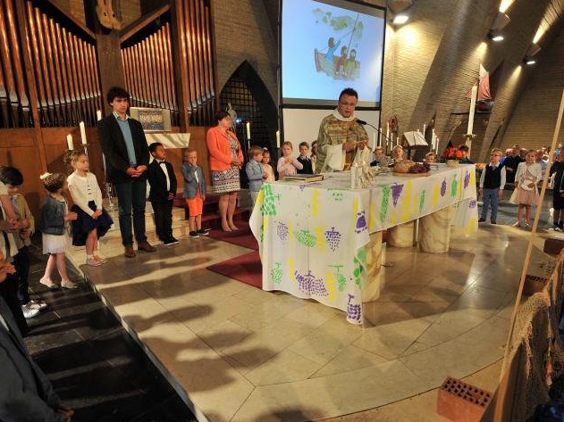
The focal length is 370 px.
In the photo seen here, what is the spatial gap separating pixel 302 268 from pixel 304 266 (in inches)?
1.1

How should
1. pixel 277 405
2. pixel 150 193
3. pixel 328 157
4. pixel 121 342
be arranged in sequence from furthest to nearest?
1. pixel 150 193
2. pixel 328 157
3. pixel 121 342
4. pixel 277 405

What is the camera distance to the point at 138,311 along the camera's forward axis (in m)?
3.18

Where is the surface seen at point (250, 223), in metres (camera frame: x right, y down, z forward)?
(-0.28, 0.12, 3.41)

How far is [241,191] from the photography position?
9139mm

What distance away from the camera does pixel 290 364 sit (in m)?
2.42

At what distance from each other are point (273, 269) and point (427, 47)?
9.33 metres

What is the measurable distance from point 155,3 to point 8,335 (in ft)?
26.8

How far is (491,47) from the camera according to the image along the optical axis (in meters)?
12.9

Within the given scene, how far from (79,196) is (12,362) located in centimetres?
314

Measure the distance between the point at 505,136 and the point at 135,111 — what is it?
18815mm

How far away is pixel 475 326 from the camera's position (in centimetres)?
285

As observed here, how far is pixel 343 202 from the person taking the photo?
2794 millimetres

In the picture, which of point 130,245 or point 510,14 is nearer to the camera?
point 130,245

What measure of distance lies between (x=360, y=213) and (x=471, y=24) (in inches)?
433

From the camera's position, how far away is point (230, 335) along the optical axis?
2.80 meters

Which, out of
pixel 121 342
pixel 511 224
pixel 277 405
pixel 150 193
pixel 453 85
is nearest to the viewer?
pixel 277 405

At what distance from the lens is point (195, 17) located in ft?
25.9

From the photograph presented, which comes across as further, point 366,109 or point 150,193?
point 366,109

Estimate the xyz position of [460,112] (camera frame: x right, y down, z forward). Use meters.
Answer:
(6.14, -3.35, 12.78)

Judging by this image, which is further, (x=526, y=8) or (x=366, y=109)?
(x=526, y=8)

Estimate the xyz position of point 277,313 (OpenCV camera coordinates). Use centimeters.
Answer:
(-4, 88, 313)

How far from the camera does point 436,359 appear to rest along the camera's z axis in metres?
2.43
